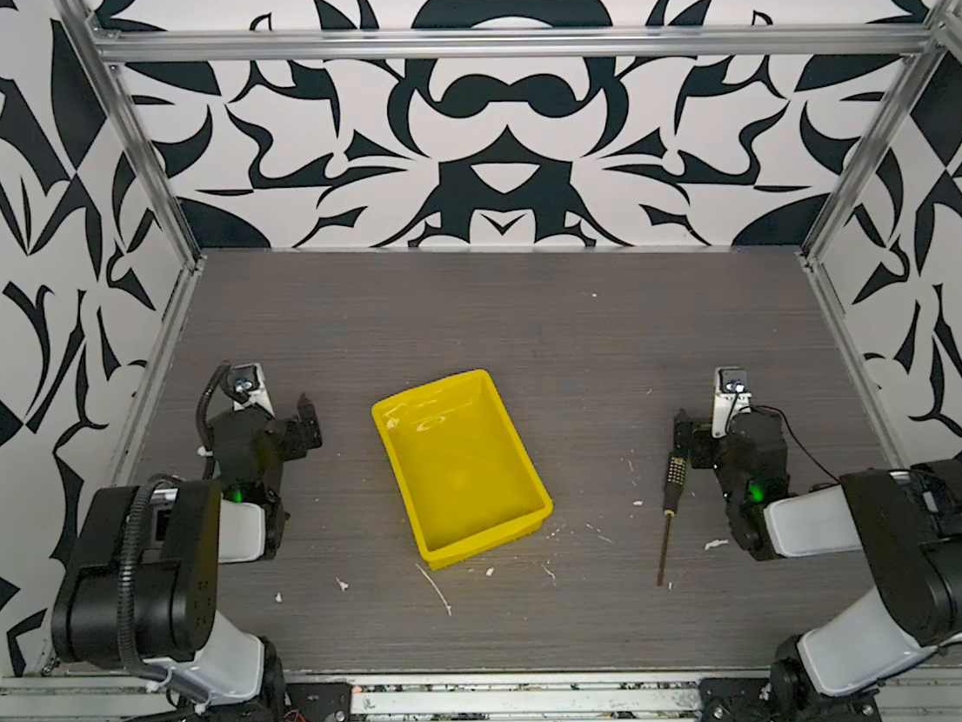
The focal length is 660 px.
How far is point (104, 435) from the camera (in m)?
1.02
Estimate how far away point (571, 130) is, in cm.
108.7
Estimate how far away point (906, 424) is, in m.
1.03
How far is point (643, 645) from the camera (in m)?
0.81
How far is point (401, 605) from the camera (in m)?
0.84
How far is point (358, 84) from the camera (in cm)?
102.2
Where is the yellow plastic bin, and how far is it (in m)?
(465, 480), 0.955 m
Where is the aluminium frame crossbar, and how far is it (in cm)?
(96, 43), 93.5 cm
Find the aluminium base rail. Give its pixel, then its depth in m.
(12, 718), 0.767 m
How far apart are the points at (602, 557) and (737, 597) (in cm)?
17.2
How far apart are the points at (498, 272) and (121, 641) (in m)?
0.92
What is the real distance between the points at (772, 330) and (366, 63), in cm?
79.3
